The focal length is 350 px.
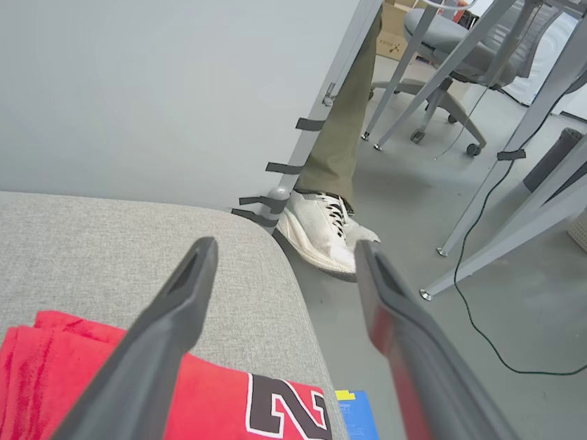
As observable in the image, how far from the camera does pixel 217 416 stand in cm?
21.9

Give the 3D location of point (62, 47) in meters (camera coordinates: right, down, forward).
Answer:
(-0.270, -0.202, 0.378)

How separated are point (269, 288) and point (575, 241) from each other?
1.924 m

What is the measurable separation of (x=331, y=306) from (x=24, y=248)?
0.728m

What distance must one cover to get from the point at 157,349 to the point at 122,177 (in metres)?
0.535

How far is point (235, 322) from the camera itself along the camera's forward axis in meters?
0.296

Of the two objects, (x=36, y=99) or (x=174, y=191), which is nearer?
(x=36, y=99)

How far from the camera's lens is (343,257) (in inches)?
28.28

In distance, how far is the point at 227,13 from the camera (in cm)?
40.2

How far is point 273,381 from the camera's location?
259 mm

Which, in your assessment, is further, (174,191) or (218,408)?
(174,191)

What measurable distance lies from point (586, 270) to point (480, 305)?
762 millimetres

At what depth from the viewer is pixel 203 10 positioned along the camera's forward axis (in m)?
0.392

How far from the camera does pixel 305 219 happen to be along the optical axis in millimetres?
770

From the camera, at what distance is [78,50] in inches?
15.20

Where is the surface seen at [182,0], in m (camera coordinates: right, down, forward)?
(-0.126, -0.251, 0.378)

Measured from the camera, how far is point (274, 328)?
312mm

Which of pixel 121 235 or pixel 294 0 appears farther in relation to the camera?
pixel 294 0

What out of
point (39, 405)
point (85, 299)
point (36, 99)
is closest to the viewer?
point (39, 405)

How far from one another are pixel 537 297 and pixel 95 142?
4.789 ft

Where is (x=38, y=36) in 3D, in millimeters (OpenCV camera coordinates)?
(-289, -208, 363)

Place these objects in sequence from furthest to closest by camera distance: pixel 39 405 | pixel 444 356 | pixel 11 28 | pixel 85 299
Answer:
pixel 11 28 > pixel 85 299 > pixel 39 405 > pixel 444 356
